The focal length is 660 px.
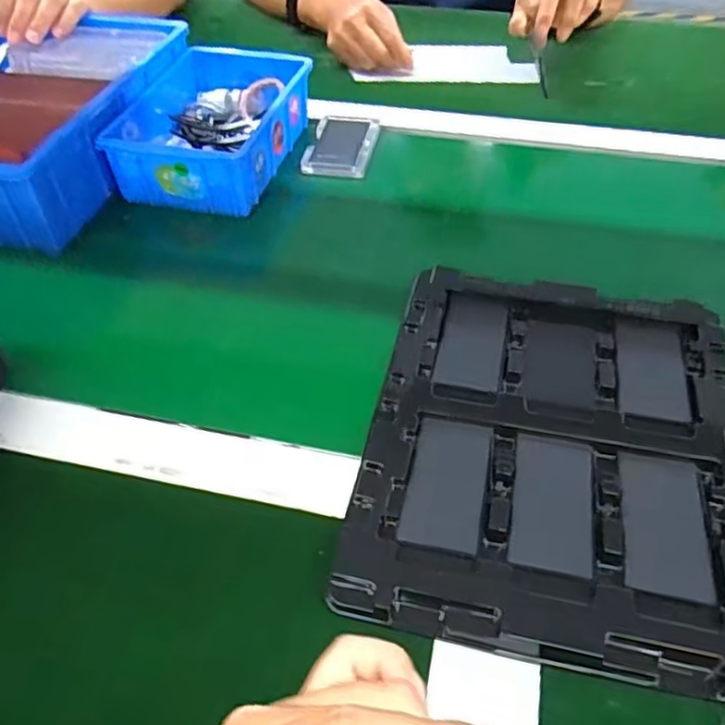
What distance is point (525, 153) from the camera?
0.714 meters

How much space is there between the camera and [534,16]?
2.158 feet

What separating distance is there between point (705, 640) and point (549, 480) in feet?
0.352

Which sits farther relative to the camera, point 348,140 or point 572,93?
point 572,93

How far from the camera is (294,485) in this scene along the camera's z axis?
15.23 inches

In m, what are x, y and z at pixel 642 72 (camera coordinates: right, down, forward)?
(0.318, -0.329, 0.749)

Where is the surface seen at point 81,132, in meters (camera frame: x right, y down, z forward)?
(-0.228, -0.187, 0.537)

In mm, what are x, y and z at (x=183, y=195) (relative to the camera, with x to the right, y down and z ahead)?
(-154, -144, 568)

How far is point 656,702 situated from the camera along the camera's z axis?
302 mm

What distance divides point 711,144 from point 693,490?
0.453 m

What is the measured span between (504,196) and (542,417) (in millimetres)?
390

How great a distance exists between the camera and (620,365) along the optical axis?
440mm

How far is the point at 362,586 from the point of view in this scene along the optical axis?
0.329 metres

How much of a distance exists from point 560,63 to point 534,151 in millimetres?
130

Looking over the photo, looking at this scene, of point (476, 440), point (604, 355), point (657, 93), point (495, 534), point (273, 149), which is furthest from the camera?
point (657, 93)

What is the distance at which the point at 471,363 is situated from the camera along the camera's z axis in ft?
1.457

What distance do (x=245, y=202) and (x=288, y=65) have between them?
20.3 cm

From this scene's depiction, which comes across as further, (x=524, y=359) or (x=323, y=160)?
(x=323, y=160)

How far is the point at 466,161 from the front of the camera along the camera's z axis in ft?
2.342

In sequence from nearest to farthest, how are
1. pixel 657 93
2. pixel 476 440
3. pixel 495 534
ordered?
pixel 495 534 → pixel 476 440 → pixel 657 93

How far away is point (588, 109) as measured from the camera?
71.3 centimetres

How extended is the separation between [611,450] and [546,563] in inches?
3.57

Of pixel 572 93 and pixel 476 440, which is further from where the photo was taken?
pixel 572 93
